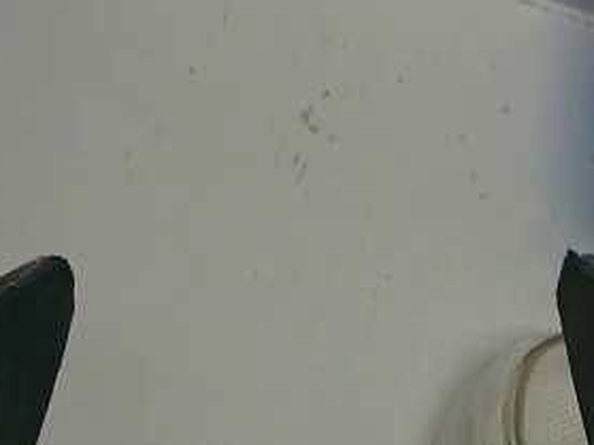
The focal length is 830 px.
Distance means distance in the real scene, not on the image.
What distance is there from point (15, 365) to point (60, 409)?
39.6cm

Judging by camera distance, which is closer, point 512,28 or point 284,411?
point 284,411

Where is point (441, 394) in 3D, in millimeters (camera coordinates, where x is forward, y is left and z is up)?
(567, -98, -115)

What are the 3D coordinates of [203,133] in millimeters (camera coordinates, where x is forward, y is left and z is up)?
(616, 68, 66)

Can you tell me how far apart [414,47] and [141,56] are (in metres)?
0.236

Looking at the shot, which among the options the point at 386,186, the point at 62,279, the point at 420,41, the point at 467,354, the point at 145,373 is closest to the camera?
the point at 62,279

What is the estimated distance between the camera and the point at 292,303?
0.570 metres

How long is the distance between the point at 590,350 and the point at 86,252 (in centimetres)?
45.8

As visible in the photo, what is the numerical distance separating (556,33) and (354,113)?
0.832 feet

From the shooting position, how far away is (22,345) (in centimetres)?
13.0

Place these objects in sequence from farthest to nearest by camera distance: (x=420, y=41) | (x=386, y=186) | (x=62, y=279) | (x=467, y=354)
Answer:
(x=420, y=41) > (x=386, y=186) > (x=467, y=354) > (x=62, y=279)

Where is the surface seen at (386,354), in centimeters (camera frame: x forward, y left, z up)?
(57.1, -6.1, -8.8)

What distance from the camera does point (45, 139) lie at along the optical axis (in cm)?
58.0

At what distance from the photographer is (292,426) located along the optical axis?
0.533 m

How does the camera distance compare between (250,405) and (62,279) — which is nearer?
(62,279)

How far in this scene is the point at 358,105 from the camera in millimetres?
667

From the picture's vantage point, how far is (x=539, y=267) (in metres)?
0.637

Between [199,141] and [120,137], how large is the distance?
0.055 meters

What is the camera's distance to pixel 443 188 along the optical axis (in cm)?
64.9

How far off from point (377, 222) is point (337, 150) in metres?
0.066

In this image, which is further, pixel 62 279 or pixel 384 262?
pixel 384 262

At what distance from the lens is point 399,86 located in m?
0.687

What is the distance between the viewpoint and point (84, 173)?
576 millimetres
